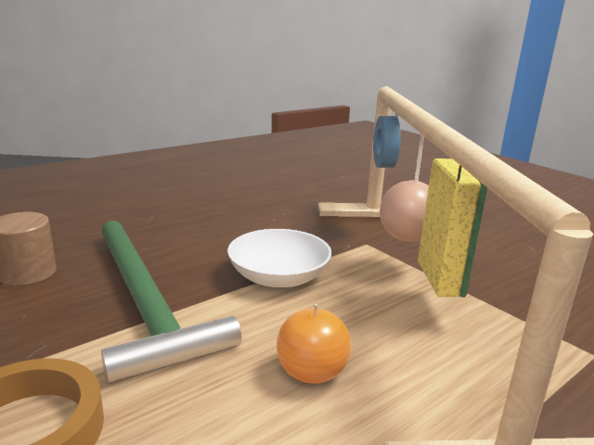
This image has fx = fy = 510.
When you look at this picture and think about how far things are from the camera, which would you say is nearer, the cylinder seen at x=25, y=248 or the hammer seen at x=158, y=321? the hammer
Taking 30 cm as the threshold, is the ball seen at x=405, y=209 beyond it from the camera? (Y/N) Y
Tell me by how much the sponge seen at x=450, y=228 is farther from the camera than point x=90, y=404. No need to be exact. 10 cm
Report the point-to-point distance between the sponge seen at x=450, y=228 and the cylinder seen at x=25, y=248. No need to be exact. 42 cm
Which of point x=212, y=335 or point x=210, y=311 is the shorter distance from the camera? point x=212, y=335
